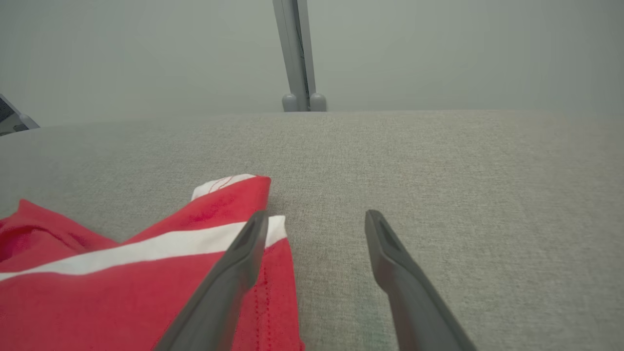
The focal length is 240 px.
From where this photo was taken, how far away is the point at (450, 199)? Reply in plain English. 6.8 inches.
What depth would a depth sensor at the camera report for the point at (209, 130)? Reply in plain English. Somewhere near 11.0 inches.
Estimate the camera's range to the point at (341, 304). Reply in plain English. About 5.1 inches.
Give the depth of the point at (145, 216) relative to the camera. Reply in plain English. It's 7.4 inches away.
What is the distance between the camera and the point at (197, 149)? Reply in plain English. About 9.8 inches.
Camera-to-point at (319, 292) range? Reply in plain English. 5.3 inches.
I want to know how far the point at (421, 58) is from the camera. Reply in plain English. Roughly 19.2 inches.
